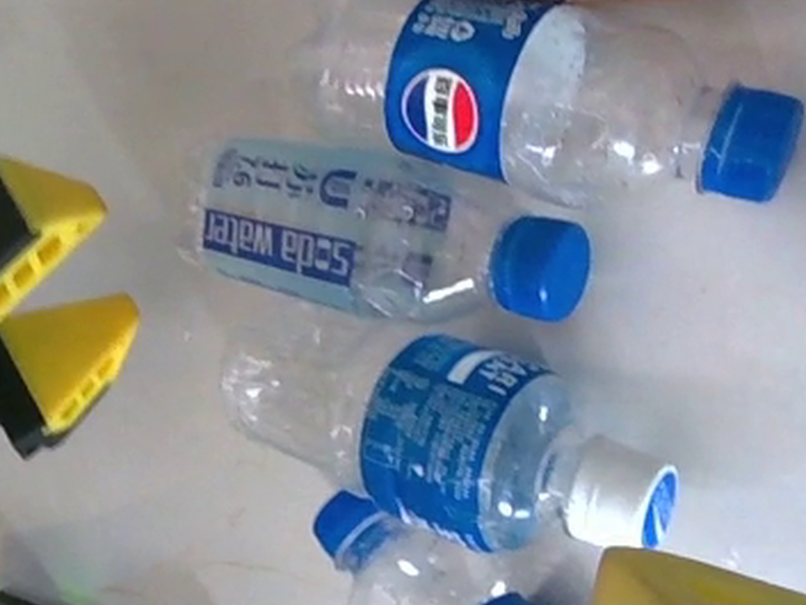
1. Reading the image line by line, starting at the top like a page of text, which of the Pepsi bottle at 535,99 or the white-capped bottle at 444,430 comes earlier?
the Pepsi bottle
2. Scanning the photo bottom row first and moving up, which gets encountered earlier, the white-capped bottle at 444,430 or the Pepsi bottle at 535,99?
the white-capped bottle
